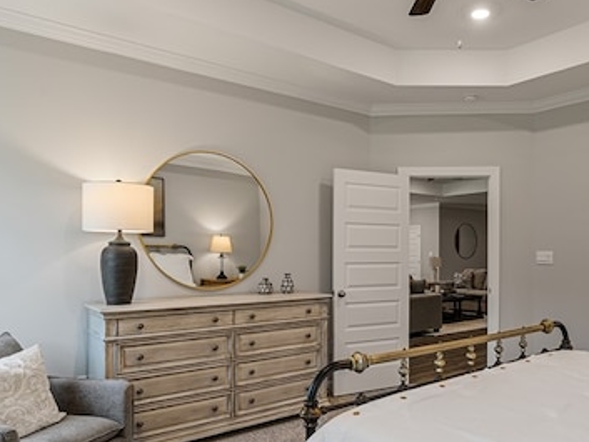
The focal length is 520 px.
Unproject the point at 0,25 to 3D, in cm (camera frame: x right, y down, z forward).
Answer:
(-164, -111, 331)

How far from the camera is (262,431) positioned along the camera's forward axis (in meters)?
3.58

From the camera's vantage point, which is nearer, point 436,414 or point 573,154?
point 436,414

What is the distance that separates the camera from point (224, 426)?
3453mm

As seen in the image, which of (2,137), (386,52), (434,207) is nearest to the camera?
(2,137)

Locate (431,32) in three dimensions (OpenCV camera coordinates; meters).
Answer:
(1.03, -1.41, 3.80)

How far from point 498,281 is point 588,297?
2.57 ft

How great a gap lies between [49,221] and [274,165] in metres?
1.67

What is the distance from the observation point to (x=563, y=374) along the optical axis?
2108 millimetres

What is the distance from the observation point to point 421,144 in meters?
4.72

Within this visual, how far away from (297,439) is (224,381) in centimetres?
62

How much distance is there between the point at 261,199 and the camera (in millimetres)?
4250

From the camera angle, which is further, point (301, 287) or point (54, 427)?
point (301, 287)

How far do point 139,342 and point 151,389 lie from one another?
0.97 feet

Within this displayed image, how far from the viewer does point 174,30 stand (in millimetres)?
3462

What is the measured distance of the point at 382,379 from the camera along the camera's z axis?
14.6 ft

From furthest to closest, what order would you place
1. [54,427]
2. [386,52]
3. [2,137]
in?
[386,52]
[2,137]
[54,427]

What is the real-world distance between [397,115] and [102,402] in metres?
3.37

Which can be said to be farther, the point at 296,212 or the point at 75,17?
the point at 296,212

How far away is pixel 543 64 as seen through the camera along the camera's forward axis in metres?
3.81

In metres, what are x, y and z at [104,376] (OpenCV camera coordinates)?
(-1.06, 0.89, 3.13)

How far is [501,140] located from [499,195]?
518 mm

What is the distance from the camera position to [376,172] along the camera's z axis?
4678 millimetres
